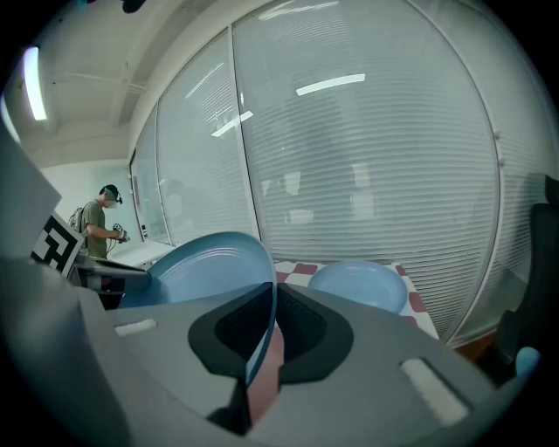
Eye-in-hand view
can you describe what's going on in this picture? a black-tipped gripper is holding a blue plate-like object up close, with another round blue dish resting on a red and white checkered cloth behind it. tall glass panels with pale slatted blinds fill most of the background. off to the left, someone in a cap and backpack stands holding some kind of device.
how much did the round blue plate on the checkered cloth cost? i can't tell what it cost from a photo.
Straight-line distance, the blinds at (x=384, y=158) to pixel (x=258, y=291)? 0.487 metres.
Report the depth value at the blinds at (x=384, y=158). 0.325 metres.
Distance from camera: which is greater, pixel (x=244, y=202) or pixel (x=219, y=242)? Pixel (x=244, y=202).
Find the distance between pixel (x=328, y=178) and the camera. 0.418 metres.
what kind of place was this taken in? an indoor office or lab-like room
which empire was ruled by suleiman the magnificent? suleiman the magnificent ruled the ottoman empire.
